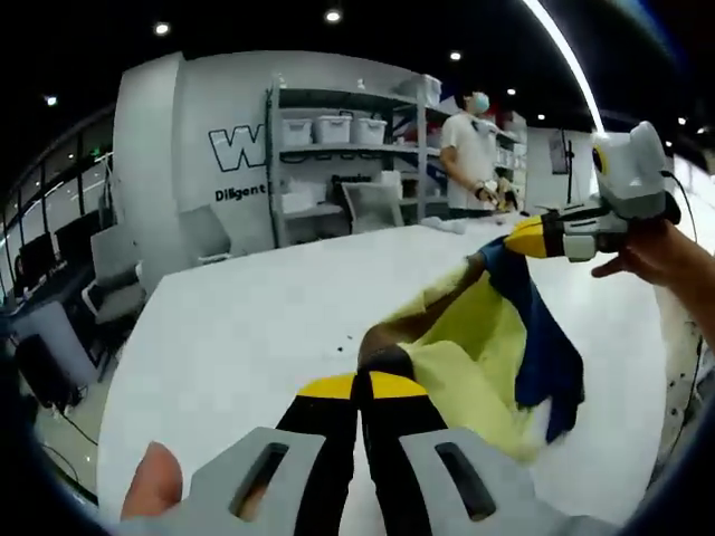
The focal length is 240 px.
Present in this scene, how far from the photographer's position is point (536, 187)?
148.82 inches

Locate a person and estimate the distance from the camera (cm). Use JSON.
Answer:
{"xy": [469, 151], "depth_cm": 125.7}

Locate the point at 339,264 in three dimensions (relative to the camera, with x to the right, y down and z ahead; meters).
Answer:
(-0.071, -0.011, 0.714)

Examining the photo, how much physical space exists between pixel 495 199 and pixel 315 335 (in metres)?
1.214

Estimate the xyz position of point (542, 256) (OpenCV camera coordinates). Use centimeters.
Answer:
(16.3, -1.0, 17.1)

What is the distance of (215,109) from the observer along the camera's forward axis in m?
1.622

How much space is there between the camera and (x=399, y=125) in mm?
2687

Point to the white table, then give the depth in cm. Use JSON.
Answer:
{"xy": [257, 324], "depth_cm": 43.7}

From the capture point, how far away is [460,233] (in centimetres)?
100.6

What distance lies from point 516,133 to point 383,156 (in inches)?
121.64

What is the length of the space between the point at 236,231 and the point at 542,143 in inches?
229.73

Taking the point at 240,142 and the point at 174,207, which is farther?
the point at 240,142

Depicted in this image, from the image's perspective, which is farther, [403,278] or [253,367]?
[403,278]

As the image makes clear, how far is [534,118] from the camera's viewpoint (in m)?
3.460

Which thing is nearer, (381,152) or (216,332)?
(216,332)

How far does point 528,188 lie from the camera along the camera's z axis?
395.2 centimetres

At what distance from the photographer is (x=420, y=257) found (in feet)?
2.462

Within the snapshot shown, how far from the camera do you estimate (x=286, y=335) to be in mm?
409

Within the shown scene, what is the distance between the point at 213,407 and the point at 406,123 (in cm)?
335.0
